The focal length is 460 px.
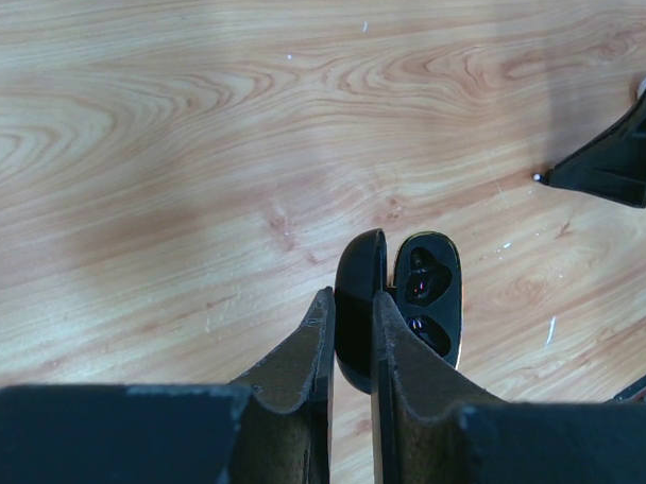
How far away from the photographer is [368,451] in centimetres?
36.3

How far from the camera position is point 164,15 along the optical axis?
11.21 inches

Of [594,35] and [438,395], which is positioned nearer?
[438,395]

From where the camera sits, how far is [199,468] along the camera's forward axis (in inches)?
1.24

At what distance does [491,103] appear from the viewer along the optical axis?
0.383m

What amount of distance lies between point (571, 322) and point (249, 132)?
0.362m

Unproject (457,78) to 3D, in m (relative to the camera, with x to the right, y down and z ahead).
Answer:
(0.110, -0.134, 0.369)

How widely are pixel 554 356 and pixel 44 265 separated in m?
0.432

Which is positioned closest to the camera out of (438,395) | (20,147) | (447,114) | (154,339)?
(438,395)

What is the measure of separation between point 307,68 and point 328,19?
0.128ft

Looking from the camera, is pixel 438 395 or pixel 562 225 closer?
pixel 438 395

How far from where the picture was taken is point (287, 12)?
312mm

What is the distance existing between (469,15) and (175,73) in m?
0.239

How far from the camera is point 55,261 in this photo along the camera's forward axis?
0.899ft

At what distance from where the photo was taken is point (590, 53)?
42.5cm

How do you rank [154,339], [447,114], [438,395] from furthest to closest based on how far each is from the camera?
1. [447,114]
2. [154,339]
3. [438,395]

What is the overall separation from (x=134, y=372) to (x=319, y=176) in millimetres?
175

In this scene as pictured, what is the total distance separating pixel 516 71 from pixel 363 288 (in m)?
0.341

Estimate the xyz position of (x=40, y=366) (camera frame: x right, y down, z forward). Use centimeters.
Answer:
(-16.2, 7.2, 27.5)

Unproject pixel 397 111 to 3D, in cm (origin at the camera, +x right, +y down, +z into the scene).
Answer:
(5.8, -10.0, 35.0)

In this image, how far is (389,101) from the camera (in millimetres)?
346

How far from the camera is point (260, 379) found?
8.2cm

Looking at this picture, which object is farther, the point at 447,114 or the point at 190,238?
the point at 447,114
